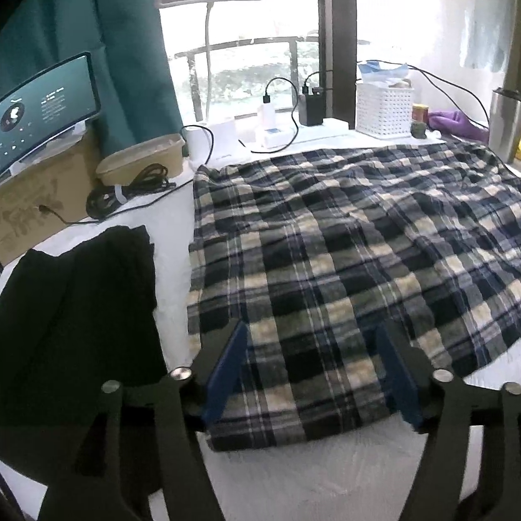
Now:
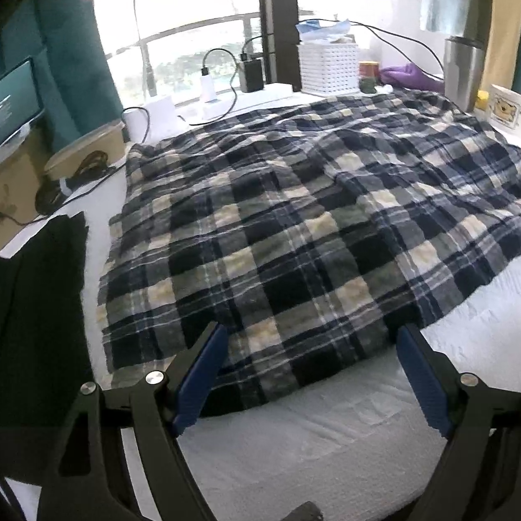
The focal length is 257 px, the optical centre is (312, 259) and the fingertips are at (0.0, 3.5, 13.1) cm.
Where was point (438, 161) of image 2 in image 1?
[490, 225]
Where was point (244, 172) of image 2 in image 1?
[332, 223]
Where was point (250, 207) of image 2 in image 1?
[343, 260]
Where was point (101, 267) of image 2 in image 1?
[183, 293]
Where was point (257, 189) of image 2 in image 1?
[347, 242]
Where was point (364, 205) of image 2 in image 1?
[440, 269]
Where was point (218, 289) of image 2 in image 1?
[321, 332]
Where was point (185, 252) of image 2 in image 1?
[287, 296]
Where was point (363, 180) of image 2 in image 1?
[438, 246]
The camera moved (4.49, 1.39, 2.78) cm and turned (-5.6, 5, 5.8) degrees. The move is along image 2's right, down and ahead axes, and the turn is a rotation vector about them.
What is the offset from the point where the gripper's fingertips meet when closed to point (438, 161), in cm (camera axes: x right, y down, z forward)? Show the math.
In image 1: (490, 225)
Lens distortion: too large to triangulate
Depth by eye ≈ 19.2 cm
Right of the camera ≈ 10.9 cm
Down from the camera ≈ -8.5 cm
From the fingertips = (right, down, depth) - fingertips = (10.9, -8.5, 19.2) - (0.0, 3.5, 13.1) = (10.9, -12.0, 6.1) cm
Between the fingers? no
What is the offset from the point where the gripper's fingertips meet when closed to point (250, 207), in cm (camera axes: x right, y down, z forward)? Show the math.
In image 1: (343, 260)
Lens distortion: small
Corrected for the turn = (343, 260) rotated by (5.6, -5, -5.8) degrees = (319, 233)
Disparity in x = 319 - 250 = 69 px
Pixels from centre = 319 - 312 = 7 px
Depth = (focal length × move right - pixels from centre × move ahead) / disparity = (257 × 4.49 - 7 × 2.78) / 69 = (1153.93 - 19.46) / 69 = 1134.47 / 69 = 16.4 cm
Right of the camera ≈ -4.2 cm
Down from the camera ≈ -3.4 cm
From the fingertips = (right, down, depth) - fingertips = (-4.2, -3.4, 16.4) - (0.0, 3.5, 13.1) = (-4.2, -6.9, 3.3) cm
Between the fingers? no
